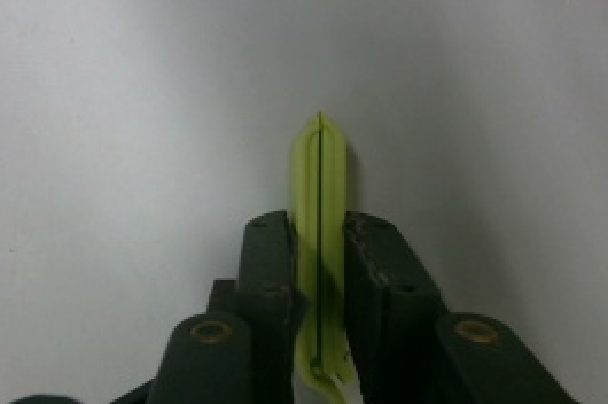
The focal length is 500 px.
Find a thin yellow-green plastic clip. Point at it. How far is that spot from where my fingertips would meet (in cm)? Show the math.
Where the fingertips would meet: pixel (314, 253), depth ≈ 11.2 cm
Thin yellow-green plastic clip: pixel (317, 212), depth ≈ 8.7 cm
Ahead = object depth - fingertip depth = 8.7 - 11.2 = -2.5 cm
Right of the fingertips ≈ -0.1 cm
Down from the fingertips ≈ -0.9 cm
Distance = √(ahead² + right² + down²) = √((-2.5)² + (-0.1)² + (-0.9)²) = 2.7 cm
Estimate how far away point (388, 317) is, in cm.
7.2
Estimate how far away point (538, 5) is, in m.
0.116
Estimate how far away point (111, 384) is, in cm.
11.1
